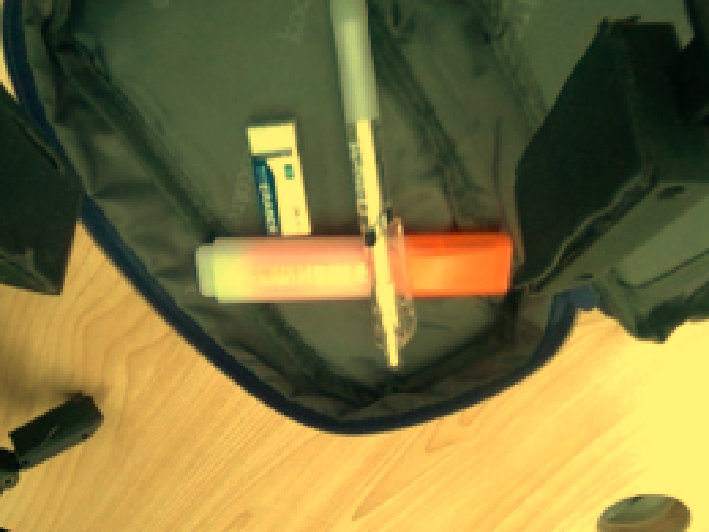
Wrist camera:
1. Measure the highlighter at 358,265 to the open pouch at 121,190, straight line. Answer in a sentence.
As the crow flies, the highlighter at 358,265 to the open pouch at 121,190 is 9.5 centimeters.
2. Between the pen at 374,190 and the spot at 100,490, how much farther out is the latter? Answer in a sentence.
The difference in camera distance, the spot at 100,490 minus the pen at 374,190, is 12.9 centimeters.
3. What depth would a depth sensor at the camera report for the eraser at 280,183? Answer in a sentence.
The camera is separated from the eraser at 280,183 by 18.9 centimeters.
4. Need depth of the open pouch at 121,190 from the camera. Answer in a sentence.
In camera coordinates, the open pouch at 121,190 has a depth of 19.3 centimeters.
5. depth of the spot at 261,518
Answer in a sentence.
Measured from the camera, the spot at 261,518 is 31.1 centimeters away.
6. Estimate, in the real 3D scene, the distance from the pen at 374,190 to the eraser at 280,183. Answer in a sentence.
distance from the pen at 374,190 to the eraser at 280,183 is roughly 3.7 centimeters
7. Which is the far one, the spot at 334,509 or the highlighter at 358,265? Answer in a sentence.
Seen from the camera, of the spot at 334,509 and the highlighter at 358,265 the further one is the spot at 334,509.
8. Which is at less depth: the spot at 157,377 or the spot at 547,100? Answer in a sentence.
For the spot at 157,377 versus the spot at 547,100, closer to the camera is the spot at 547,100.
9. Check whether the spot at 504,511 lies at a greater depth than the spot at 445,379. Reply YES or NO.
YES
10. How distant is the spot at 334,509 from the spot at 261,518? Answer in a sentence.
Going straight from the spot at 261,518 to the spot at 334,509 covers 4.7 centimeters.
